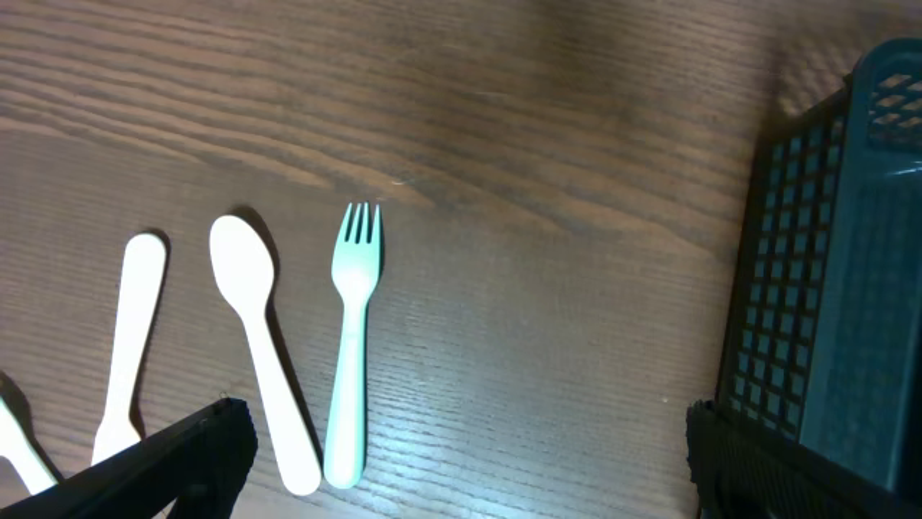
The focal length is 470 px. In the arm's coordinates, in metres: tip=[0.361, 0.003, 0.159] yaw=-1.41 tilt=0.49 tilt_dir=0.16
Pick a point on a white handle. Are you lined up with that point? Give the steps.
White handle: pixel (343, 453)
Spot straight below the gripper: (462, 328)
Gap right in the picture: about -0.066 m
Gap up in the picture: about -0.069 m
Picture right, in the arm's axes = (cos(yaw), sin(yaw)) = (cos(-1.41), sin(-1.41)) = (0.160, -0.987)
Picture up, in the arm's axes = (-sin(yaw), cos(yaw)) = (0.987, 0.160)
Move = gap right * picture right + gap up * picture up = -0.066 * (0.160, -0.987) + (-0.069) * (0.987, 0.160) = (-0.079, 0.054) m
Target = tip + move = (0.361, 0.003) + (-0.079, 0.054) = (0.282, 0.057) m
Distance to move = sqrt((-0.079)^2 + 0.054^2) = 0.096 m
Lined up (within 0.02 m)? 0.096 >= 0.02, so no
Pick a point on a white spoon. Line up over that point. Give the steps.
White spoon: pixel (241, 260)
Spot straight below the gripper: (462, 328)
Gap right in the picture: about -0.124 m
Gap up in the picture: about 0.037 m
Picture right, in the arm's axes = (cos(yaw), sin(yaw)) = (cos(-1.41), sin(-1.41)) = (0.160, -0.987)
Picture up, in the arm's axes = (-sin(yaw), cos(yaw)) = (0.987, 0.160)
Move = gap right * picture right + gap up * picture up = -0.124 * (0.160, -0.987) + 0.037 * (0.987, 0.160) = (0.017, 0.128) m
Target = tip + move = (0.361, 0.003) + (0.017, 0.128) = (0.378, 0.131) m
Distance to move = sqrt(0.017^2 + 0.128^2) = 0.129 m
Lined up to begin with (within 0.02 m)? 0.129 >= 0.02, so no
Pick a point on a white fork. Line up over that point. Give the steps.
White fork: pixel (356, 253)
Spot straight below the gripper: (462, 328)
Gap right in the picture: about -0.058 m
Gap up in the picture: about 0.042 m
Picture right, in the arm's axes = (cos(yaw), sin(yaw)) = (cos(-1.41), sin(-1.41)) = (0.160, -0.987)
Picture up, in the arm's axes = (-sin(yaw), cos(yaw)) = (0.987, 0.160)
Move = gap right * picture right + gap up * picture up = -0.058 * (0.160, -0.987) + 0.042 * (0.987, 0.160) = (0.032, 0.064) m
Target = tip + move = (0.361, 0.003) + (0.032, 0.064) = (0.393, 0.067) m
Distance to move = sqrt(0.032^2 + 0.064^2) = 0.072 m
Lined up to begin with (within 0.02 m)? 0.072 >= 0.02, so no
